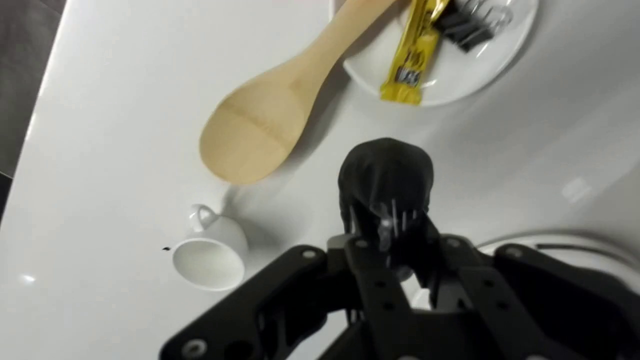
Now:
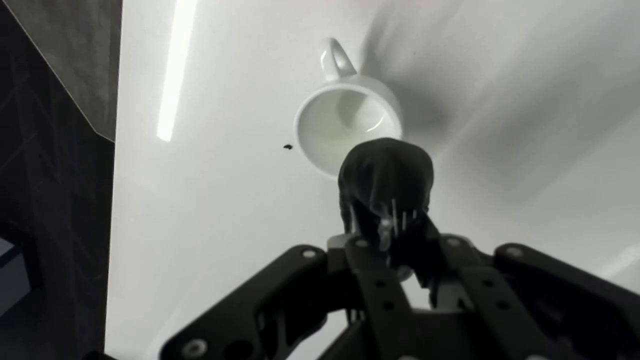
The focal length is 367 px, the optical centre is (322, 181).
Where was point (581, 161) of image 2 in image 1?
hidden
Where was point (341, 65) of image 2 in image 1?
[206, 216]
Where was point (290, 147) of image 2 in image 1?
[168, 249]
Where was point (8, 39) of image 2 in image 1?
out of view
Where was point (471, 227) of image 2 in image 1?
hidden
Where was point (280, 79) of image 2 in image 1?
[162, 207]
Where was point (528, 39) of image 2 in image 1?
[323, 209]
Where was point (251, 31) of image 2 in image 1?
[141, 176]
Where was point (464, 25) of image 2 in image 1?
[287, 196]
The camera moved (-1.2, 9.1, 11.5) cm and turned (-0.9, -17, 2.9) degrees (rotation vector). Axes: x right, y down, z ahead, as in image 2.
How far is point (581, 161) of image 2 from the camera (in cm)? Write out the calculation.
Same point in image 1: hidden, so can't triangulate
Depth ≈ 22.1 cm
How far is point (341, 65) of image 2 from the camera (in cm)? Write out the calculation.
Same point in image 1: (206, 216)
Lens distortion: small
Corrected for the turn = (206, 216) rotated by (0.9, 17, -2.9) degrees = (320, 212)
Parallax in y = 212 − 65 = 147 px
Pixels from centre = 212 − 181 = 31 px
Depth = (focal length × move down − pixels from centre × move ahead) / parallax = (367 × 9.1 − 31 × 11.5) / 147 = (3339.7 − 356.5) / 147 = 2983.2 / 147 = 20.3 cm
